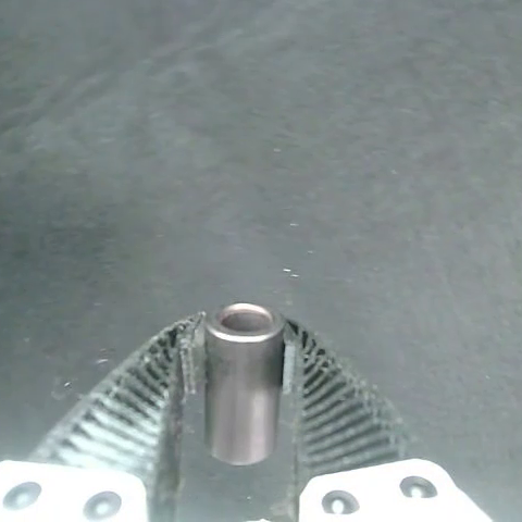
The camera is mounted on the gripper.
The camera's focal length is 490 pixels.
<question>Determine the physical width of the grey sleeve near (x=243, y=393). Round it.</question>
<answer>Close to 2 centimetres.</answer>
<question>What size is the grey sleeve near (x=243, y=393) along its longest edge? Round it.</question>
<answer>Maybe 4 centimetres.</answer>
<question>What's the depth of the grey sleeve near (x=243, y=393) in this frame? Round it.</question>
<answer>About 12 centimetres from the camera.</answer>
